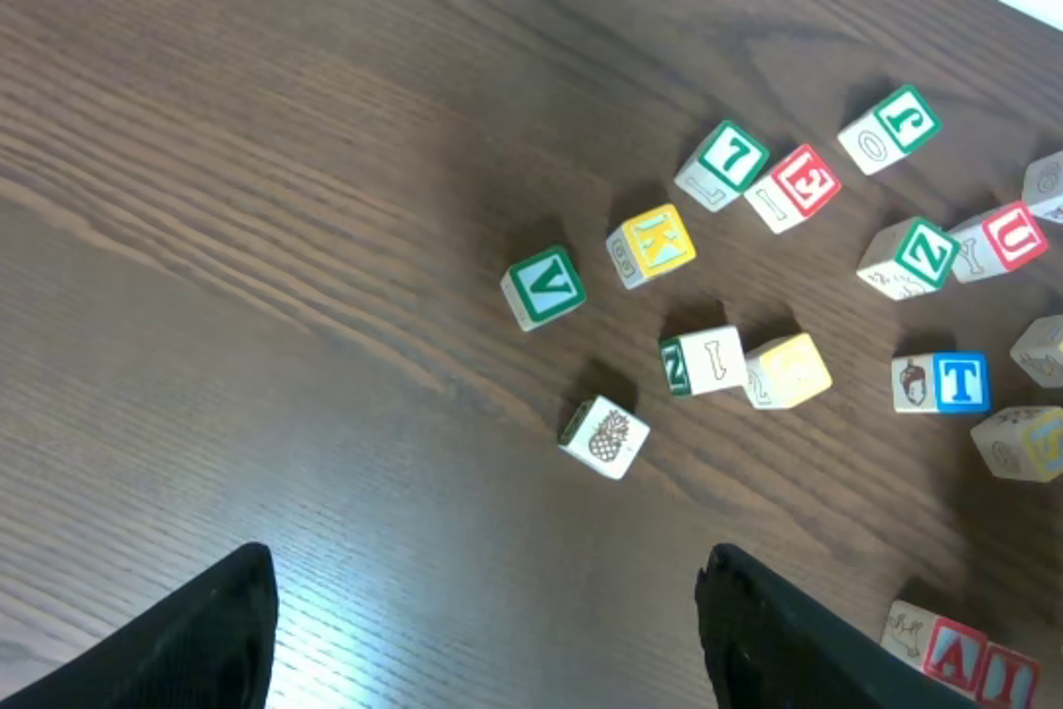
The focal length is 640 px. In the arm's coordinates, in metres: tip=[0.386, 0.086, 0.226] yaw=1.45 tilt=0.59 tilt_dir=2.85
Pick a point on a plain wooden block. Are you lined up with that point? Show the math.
Plain wooden block: pixel (1026, 440)
Spot straight below the gripper: (429, 478)
Offset right in the image ≈ 0.306 m
Offset up in the image ≈ 0.022 m
Image right, in the arm's axes = (cos(yaw), sin(yaw)) = (cos(1.45), sin(1.45)) = (0.121, 0.993)
Image up, in the arm's axes = (-sin(yaw), cos(yaw)) = (-0.993, 0.121)
Move = offset right · image right + offset up · image up = 0.306 · (0.121, 0.993) + 0.022 · (-0.993, 0.121) = (0.015, 0.307) m
Goal = tip + move = (0.386, 0.086) + (0.015, 0.307) = (0.401, 0.393) m
Distance to move = √(0.015² + 0.307²) = 0.307 m
Lined up (within 0.02 m)? 0.307 ≥ 0.02, so no
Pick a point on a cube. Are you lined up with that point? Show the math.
Cube: pixel (900, 125)
Spot straight below the gripper: (429, 478)
Offset right in the image ≈ 0.244 m
Offset up in the image ≈ 0.188 m
Image right, in the arm's axes = (cos(yaw), sin(yaw)) = (cos(1.45), sin(1.45)) = (0.121, 0.993)
Image up, in the arm's axes = (-sin(yaw), cos(yaw)) = (-0.993, 0.121)
Move = offset right · image right + offset up · image up = 0.244 · (0.121, 0.993) + 0.188 · (-0.993, 0.121) = (-0.157, 0.265) m
Goal = tip + move = (0.386, 0.086) + (-0.157, 0.265) = (0.229, 0.351) m
Distance to move = √((-0.157)² + 0.265²) = 0.308 m
Lined up (within 0.02 m)? 0.308 ≥ 0.02, so no
